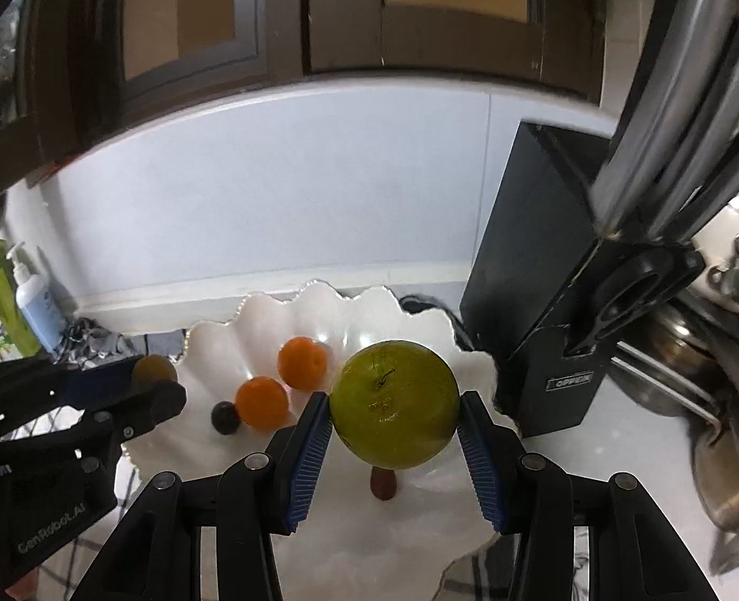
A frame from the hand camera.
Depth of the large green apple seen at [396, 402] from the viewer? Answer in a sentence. The depth of the large green apple seen at [396, 402] is 99mm.
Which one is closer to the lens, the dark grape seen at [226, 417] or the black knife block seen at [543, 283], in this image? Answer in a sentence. In this photo, of the dark grape seen at [226, 417] and the black knife block seen at [543, 283], the one closer to the camera is the black knife block.
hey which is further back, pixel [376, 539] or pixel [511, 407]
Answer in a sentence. Ranking pixel [376, 539] and pixel [511, 407] by depth, the farther comes out as pixel [511, 407].
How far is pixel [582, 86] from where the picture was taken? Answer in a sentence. In camera coordinates, pixel [582, 86] has a depth of 277mm.
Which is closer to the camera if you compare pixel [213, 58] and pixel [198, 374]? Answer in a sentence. Of pixel [213, 58] and pixel [198, 374], the one in front from the camera's view is pixel [198, 374].
